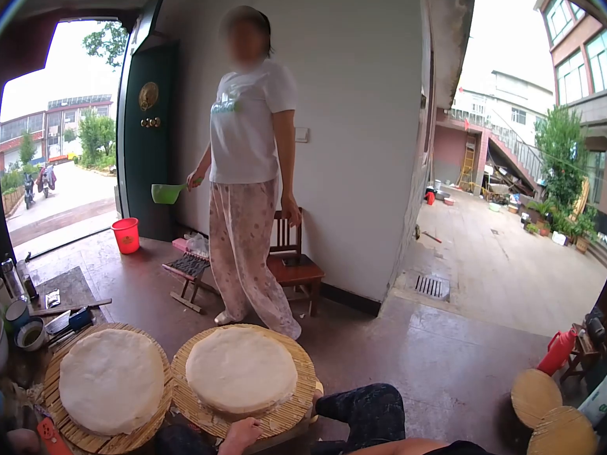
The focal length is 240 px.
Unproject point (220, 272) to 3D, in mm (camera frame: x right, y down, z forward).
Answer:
(-419, 228, 1152)

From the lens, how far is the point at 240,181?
0.854 meters

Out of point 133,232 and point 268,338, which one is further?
point 133,232

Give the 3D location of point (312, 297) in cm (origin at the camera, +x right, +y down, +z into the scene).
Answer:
(5.3, 42.0, 141.7)

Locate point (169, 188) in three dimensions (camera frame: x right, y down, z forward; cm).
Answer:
(-65.5, -18.8, 103.7)

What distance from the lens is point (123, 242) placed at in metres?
1.891

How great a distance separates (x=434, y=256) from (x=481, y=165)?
4.120 metres

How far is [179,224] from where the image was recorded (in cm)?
218.8

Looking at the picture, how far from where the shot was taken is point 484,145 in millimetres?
4238

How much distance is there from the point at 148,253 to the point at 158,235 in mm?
255

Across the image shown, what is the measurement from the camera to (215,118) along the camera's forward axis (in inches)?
32.75

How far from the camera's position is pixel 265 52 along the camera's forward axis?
72.7 cm

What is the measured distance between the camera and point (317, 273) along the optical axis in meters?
1.337

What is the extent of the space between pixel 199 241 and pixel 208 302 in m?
0.704

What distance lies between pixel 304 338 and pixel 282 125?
110.2cm

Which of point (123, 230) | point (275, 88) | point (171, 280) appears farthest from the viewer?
point (123, 230)

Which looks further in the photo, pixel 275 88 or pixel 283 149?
pixel 283 149

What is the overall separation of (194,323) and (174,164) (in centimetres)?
142.7

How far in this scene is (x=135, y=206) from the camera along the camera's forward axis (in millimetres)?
2237

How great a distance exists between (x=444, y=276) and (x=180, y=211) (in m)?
2.610

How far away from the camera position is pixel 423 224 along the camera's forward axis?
324.7 cm

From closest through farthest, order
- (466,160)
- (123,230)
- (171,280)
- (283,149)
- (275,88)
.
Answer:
(275,88) → (283,149) → (171,280) → (123,230) → (466,160)
